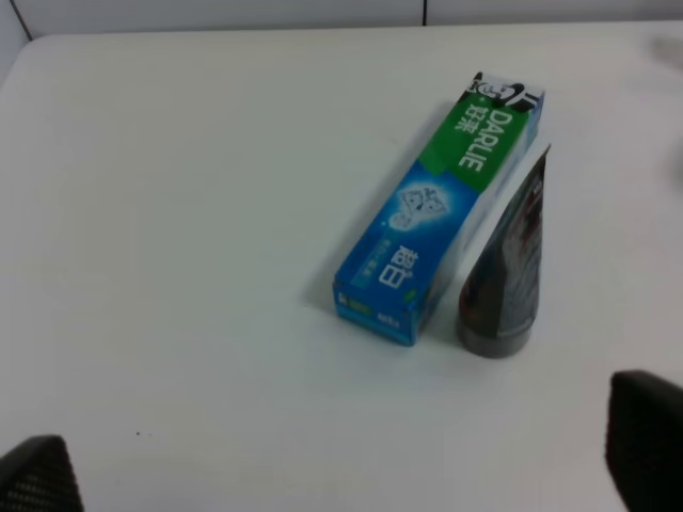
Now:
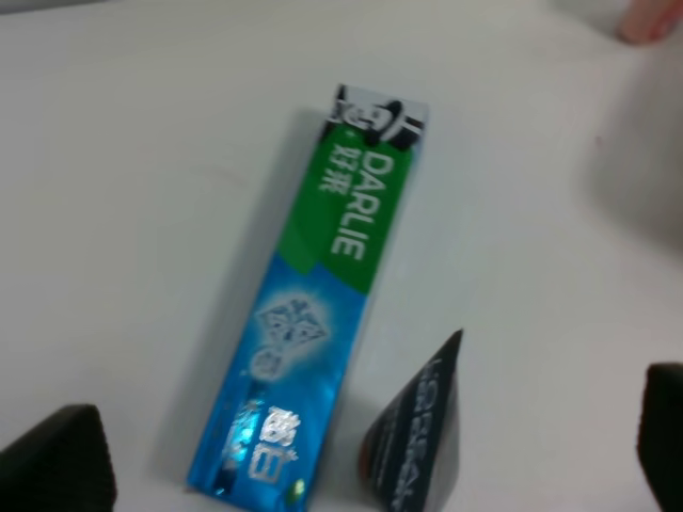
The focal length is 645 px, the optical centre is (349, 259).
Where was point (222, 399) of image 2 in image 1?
[366, 238]
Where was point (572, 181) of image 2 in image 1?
[659, 169]
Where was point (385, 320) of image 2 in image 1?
hidden
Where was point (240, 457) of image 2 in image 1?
[374, 270]
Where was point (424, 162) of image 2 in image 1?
[536, 143]
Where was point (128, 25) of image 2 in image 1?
[327, 43]
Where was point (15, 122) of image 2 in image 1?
[242, 89]
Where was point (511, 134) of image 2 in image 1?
[611, 134]
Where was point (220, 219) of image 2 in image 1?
[374, 159]
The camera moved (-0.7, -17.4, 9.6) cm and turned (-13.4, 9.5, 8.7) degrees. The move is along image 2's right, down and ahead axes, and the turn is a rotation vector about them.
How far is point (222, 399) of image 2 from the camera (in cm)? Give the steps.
Match in image 1: (366, 238)
Lens distortion: small
Corrected for the turn = (366, 238) rotated by (13.4, -9.5, -8.7) degrees = (242, 88)
Disparity in y = 88 - 399 = -311 px
Pixels from centre = 88 - 259 = -171 px
Depth = (focal length * move down - pixels from centre * move ahead) / disparity = (645 * (-17.4) - (-171) * 9.6) / (-311) = (-11223 - (-1641.6)) / (-311) = -9581.4 / (-311) = 30.8 cm
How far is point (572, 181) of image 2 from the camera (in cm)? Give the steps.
Match in image 1: (659, 169)
Lens distortion: small
Corrected for the turn = (659, 169) rotated by (13.4, -9.5, -8.7) degrees = (524, -21)
Disparity in y = -21 - 181 = -202 px
Pixels from centre = -21 - 259 = -280 px
Depth = (focal length * move down - pixels from centre * move ahead) / disparity = (645 * (-17.4) - (-280) * 9.6) / (-202) = (-11223 - (-2688)) / (-202) = -8535 / (-202) = 42.3 cm
